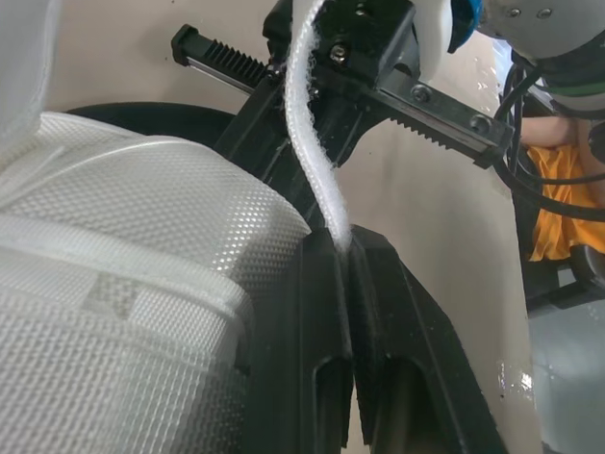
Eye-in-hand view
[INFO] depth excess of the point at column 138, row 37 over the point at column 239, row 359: 3.6 inches
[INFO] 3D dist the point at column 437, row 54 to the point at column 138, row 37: 4.9 inches
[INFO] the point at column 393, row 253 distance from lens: 3.0 inches
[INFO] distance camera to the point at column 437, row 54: 5.0 inches
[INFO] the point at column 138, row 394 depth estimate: 2.4 inches
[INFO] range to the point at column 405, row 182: 8.4 inches
